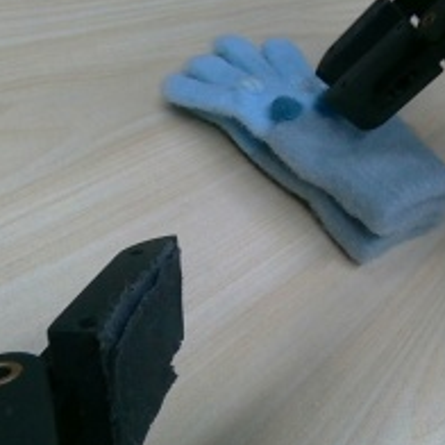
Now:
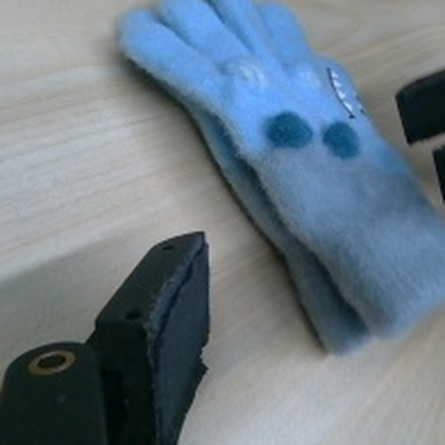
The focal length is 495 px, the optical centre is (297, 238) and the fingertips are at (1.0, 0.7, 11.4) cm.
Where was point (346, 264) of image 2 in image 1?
[343, 187]
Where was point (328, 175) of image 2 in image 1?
[321, 132]
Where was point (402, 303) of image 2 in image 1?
[387, 202]
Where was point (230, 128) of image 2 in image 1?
[243, 120]
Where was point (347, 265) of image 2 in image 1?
[344, 188]
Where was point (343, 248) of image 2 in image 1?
[339, 177]
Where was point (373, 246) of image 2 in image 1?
[361, 170]
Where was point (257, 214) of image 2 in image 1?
[280, 177]
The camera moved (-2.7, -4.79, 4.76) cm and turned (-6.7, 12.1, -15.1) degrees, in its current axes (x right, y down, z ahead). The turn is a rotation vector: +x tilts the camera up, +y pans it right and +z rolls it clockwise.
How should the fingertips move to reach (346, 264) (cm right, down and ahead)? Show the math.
Match in image 1: (343, 187)
Lens distortion: small
Without the rotation = (343, 187) rotated by (6.7, -12.1, 15.1) degrees = (259, 128)
Shift in y = 128 − 264 = -136 px
Pixels from centre = 128 − 238 = -110 px
Depth = (focal length × move down − pixels from centre × move ahead) / shift = (495 × (-4.79) − (-110) × 4.76) / (-136) = (-2371.05 − (-523.6)) / (-136) = -1847.45 / (-136) = 13.6 cm
Right of the camera = (x − centre x) × depth / focal length = (346 − 297) × 13.6 / 495 = 1.3 cm
Down from the camera = (y − centre y) × depth / focal length = (264 − 238) × 13.6 / 495 = 0.7 cm
Offset = (right, down, depth) − fingertips = (1.3, 0.7, 13.6) − (1.0, 0.7, 11.4) = (0.3, 0.0, 2.2) cm
Between the fingers? no
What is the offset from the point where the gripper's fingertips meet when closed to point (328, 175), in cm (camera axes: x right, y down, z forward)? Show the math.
Match in image 1: (321, 132)
Lens distortion: small
Without the rotation = (321, 132) rotated by (6.7, -12.1, 15.1) degrees = (252, 66)
Shift in y = 66 − 175 = -109 px
Pixels from centre = 66 − 238 = -172 px
Depth = (focal length × move down − pixels from centre × move ahead) / shift = (495 × (-4.79) − (-172) × 4.76) / (-109) = (-2371.05 − (-818.72)) / (-109) = -1552.33 / (-109) = 14.2 cm
Right of the camera = (x − centre x) × depth / focal length = (328 − 297) × 14.2 / 495 = 0.9 cm
Down from the camera = (y − centre y) × depth / focal length = (175 − 238) × 14.2 / 495 = -1.8 cm
Offset = (right, down, depth) − fingertips = (0.9, -1.8, 14.2) − (1.0, 0.7, 11.4) = (-0.1, -2.5, 2.8) cm
Between the fingers? no
